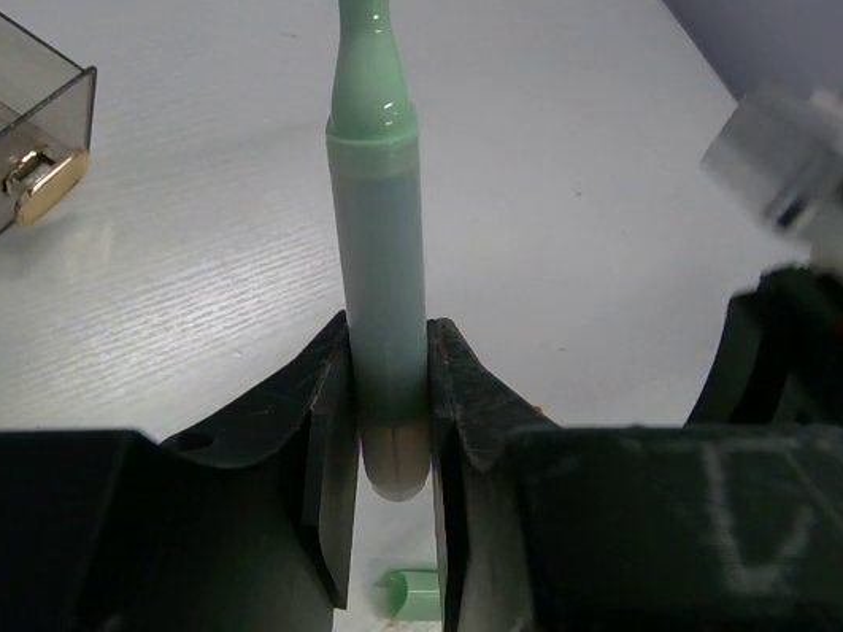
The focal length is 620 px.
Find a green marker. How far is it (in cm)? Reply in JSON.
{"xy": [372, 124], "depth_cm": 9.2}
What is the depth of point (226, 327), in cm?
29.3
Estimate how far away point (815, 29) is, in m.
0.623
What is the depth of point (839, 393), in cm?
15.0
